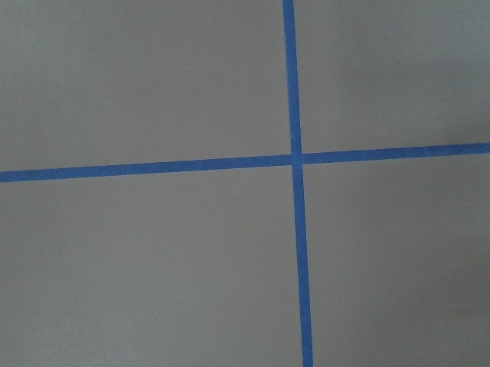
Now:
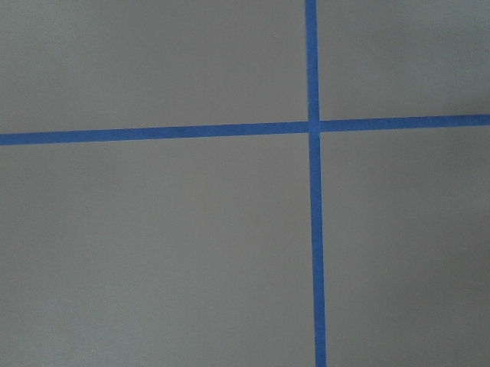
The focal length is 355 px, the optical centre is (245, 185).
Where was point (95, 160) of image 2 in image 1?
[89, 195]
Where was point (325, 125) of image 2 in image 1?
[307, 158]
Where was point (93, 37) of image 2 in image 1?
[86, 78]
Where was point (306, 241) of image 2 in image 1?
[292, 268]
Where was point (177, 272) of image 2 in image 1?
[169, 300]
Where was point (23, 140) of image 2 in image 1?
[20, 177]
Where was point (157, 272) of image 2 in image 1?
[150, 300]
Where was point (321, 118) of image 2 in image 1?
[303, 152]
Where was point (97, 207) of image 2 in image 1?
[92, 239]
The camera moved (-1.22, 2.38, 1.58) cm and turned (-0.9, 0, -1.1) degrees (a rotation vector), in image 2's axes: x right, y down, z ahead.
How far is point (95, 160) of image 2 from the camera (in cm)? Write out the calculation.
In image 1: (89, 195)
Lens distortion: small
With the camera's turn undone = (89, 195) rotated by (0.9, 0, 1.1) degrees = (89, 186)
Disparity in y = 186 - 160 = 26 px
Pixels from centre = 186 - 185 = 1 px
Depth = (focal length · move down - pixels from centre · move ahead) / disparity = (355 · 2.38 - 1 · 1.58) / 26 = (844.9 - 1.58) / 26 = 843.32 / 26 = 32.4 cm
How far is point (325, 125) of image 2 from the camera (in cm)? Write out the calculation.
In image 1: (307, 158)
Lens distortion: small
With the camera's turn undone = (307, 158) rotated by (0.9, 0, 1.1) degrees = (308, 154)
Disparity in y = 154 - 125 = 29 px
Pixels from centre = 154 - 185 = -31 px
Depth = (focal length · move down - pixels from centre · move ahead) / disparity = (355 · 2.38 - (-31) · 1.58) / 29 = (844.9 - (-48.98)) / 29 = 893.88 / 29 = 30.8 cm
